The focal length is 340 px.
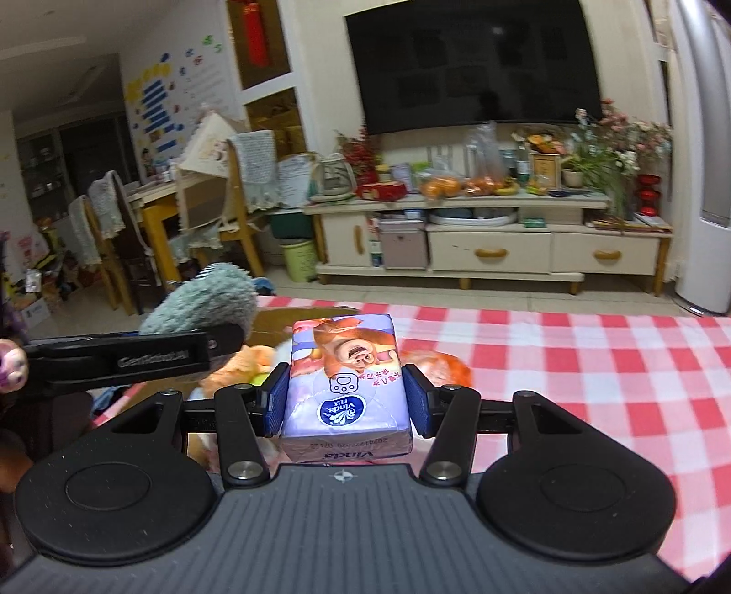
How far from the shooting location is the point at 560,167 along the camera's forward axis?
1183 millimetres

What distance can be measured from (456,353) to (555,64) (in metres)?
1.39

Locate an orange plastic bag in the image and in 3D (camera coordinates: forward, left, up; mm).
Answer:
(446,370), at (340, -98, -81)

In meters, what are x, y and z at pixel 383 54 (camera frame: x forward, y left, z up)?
(1.301, -0.143, 1.109)

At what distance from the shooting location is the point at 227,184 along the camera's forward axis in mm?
1521

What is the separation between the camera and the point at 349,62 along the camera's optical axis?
1425mm

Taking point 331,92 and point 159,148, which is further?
point 159,148

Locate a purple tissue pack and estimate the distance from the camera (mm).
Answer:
(347, 379), 123 mm

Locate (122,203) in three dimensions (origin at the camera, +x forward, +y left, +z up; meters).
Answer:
(1.398, 1.164, 0.453)

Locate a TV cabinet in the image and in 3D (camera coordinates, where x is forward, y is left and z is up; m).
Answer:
[489,246], at (1.299, -0.556, 0.185)

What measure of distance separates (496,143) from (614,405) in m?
1.19

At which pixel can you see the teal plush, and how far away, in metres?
(201,301), 0.203 metres

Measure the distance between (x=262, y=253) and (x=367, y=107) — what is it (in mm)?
1108

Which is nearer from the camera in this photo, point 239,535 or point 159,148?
point 239,535

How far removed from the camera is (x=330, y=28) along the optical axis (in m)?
1.36

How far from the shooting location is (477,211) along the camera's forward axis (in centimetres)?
133.0

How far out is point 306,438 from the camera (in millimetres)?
107

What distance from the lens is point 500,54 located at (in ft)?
3.59

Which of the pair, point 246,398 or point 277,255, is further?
point 277,255

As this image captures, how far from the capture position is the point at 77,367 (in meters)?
0.11

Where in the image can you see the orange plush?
(240, 363)

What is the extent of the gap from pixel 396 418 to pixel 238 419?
5.5 cm
